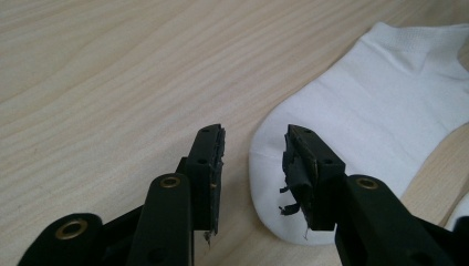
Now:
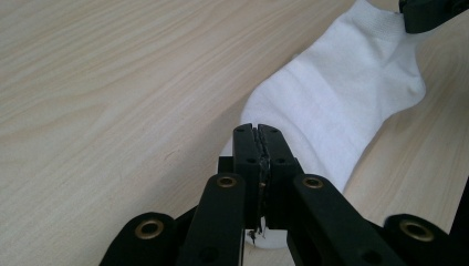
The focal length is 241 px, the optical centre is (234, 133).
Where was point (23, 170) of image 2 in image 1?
out of view
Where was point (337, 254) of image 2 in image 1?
on the gripper
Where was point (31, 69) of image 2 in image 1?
[170, 116]
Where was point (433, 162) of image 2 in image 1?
out of view
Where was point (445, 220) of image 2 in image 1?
out of view
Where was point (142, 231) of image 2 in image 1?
on the gripper
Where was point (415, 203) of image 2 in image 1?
out of view
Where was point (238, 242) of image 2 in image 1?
on the gripper
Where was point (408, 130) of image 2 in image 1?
out of view
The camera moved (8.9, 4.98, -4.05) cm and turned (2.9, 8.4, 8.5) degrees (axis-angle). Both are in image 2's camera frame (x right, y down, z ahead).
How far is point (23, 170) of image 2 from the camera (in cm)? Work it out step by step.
In image 1: out of view, so can't triangulate
Depth by eye ≈ 14.1 cm
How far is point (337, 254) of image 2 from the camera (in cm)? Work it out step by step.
In image 1: it moves with the camera, so can't triangulate
Depth by eye ≈ 4.7 cm
